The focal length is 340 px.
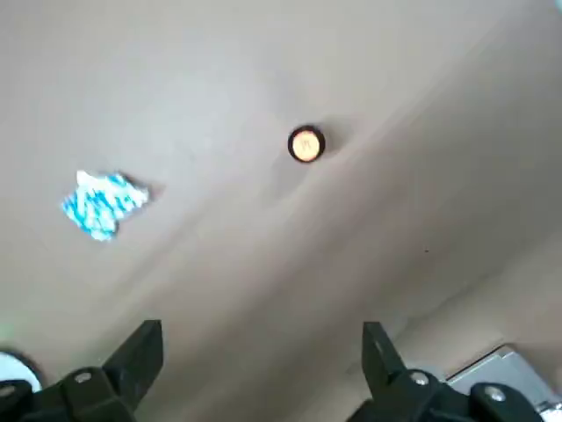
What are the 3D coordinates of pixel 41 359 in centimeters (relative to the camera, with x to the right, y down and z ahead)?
(-42.8, 25.4, 60.0)

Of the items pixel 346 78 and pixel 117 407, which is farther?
pixel 346 78

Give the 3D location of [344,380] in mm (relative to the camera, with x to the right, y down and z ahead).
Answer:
(103, 273, 564)

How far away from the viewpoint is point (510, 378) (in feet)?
1.542

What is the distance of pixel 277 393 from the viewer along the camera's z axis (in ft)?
1.906

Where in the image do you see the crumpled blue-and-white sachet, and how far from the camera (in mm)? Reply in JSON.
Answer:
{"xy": [101, 202], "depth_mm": 496}

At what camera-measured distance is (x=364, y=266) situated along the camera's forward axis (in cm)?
50.8

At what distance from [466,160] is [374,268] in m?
0.196

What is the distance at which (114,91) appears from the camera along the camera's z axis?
46.6 cm

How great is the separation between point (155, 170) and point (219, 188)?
0.095 meters

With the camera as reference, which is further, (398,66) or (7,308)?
(7,308)

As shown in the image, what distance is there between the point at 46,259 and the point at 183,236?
236mm

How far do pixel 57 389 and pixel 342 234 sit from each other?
430 millimetres

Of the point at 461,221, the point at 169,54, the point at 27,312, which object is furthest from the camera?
the point at 27,312

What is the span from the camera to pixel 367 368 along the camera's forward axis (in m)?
0.127

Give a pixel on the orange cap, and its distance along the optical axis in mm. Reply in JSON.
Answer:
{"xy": [306, 145], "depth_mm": 380}

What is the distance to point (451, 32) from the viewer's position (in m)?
0.416

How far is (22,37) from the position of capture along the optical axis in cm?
45.5

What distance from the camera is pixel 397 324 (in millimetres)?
529
